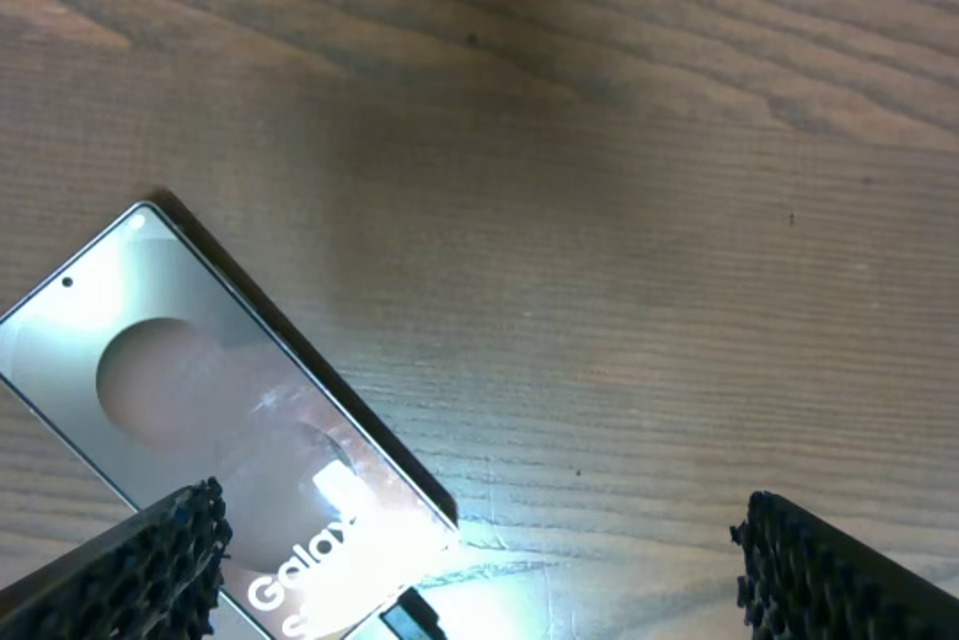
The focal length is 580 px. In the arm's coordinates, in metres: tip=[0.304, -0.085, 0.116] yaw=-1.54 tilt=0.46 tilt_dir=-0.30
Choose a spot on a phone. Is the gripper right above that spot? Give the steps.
Phone: pixel (150, 354)
Going straight down, the gripper lands at: (439, 402)
Offset right in the picture: about -0.100 m
Offset up in the picture: about 0.019 m
Picture right, in the arm's axes = (cos(yaw), sin(yaw)) = (cos(-1.54), sin(-1.54)) = (0.031, -1.000)
Picture up, in the arm's axes = (-sin(yaw), cos(yaw)) = (1.000, 0.031)
Move = offset right * picture right + offset up * picture up = -0.100 * (0.031, -1.000) + 0.019 * (1.000, 0.031) = (0.016, 0.101) m
New position = tip + move = (0.304, -0.085) + (0.016, 0.101) = (0.320, 0.016) m
Length of the move = sqrt(0.016^2 + 0.101^2) = 0.102 m
Lined up (within 0.02 m)? 0.102 >= 0.02, so no
